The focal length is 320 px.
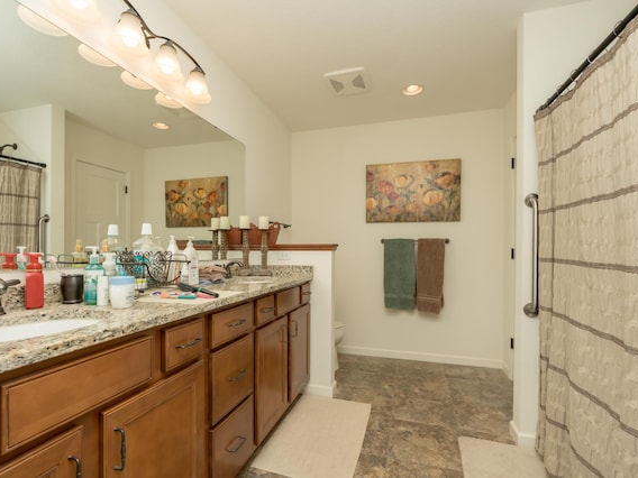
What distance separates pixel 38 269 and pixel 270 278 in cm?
119

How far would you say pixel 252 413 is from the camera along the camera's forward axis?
4.82 ft

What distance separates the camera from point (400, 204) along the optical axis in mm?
3134

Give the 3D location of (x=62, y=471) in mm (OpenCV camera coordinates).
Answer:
(-560, 508, 681)

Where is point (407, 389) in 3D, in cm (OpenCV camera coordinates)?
(66, 113, 242)

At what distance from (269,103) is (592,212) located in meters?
2.40

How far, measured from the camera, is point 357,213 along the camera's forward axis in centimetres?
327

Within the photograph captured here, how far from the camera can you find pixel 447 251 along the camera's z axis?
10.00 feet

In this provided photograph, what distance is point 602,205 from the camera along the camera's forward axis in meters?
1.18

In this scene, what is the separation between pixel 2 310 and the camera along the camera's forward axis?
942 mm

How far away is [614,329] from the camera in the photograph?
1116 millimetres

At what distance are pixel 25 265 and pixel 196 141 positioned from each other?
115 cm

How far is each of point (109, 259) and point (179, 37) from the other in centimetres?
132

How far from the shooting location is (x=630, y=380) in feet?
3.38

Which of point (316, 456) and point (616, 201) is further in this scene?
point (316, 456)

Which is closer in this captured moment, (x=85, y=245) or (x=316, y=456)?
(x=85, y=245)

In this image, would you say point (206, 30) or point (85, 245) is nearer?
point (85, 245)

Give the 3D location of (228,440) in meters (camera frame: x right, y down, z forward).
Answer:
(-0.36, 0.80, 1.27)

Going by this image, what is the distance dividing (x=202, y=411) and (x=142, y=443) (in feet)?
0.86

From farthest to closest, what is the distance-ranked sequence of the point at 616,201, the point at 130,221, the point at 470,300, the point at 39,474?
1. the point at 470,300
2. the point at 130,221
3. the point at 616,201
4. the point at 39,474

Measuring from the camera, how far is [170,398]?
38.5 inches

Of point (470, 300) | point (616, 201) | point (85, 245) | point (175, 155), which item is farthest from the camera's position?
point (470, 300)

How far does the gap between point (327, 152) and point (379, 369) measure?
2.18 metres
